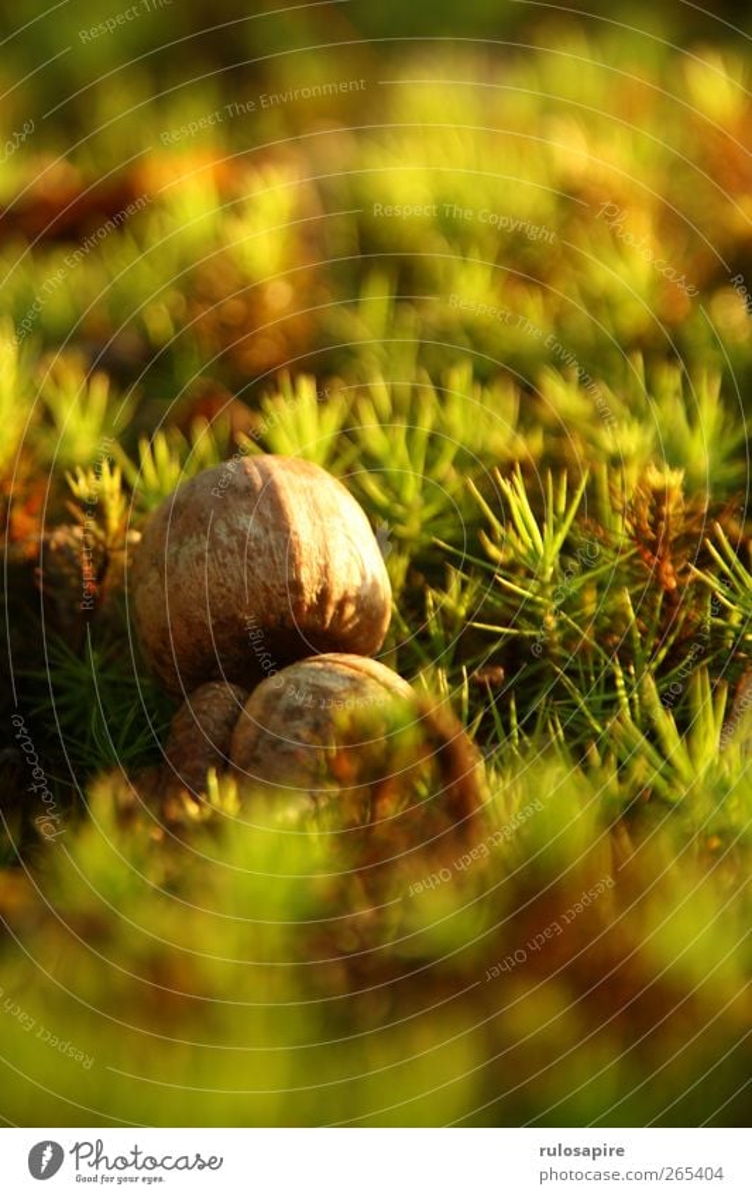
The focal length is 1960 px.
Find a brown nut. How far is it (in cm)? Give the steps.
Position in the image: (257, 573)
Edges: (136, 612), (376, 539)
Span in the image = √((376 - 136)² + (612 - 539)²) = 251 px
Actual span ≈ 2.0 cm
Depth = focal length × actual span / span in the image = 1960 × 2.0 / 251 = 15.6 cm
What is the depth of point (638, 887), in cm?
14.3
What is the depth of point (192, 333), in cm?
19.5
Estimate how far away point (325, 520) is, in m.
0.156
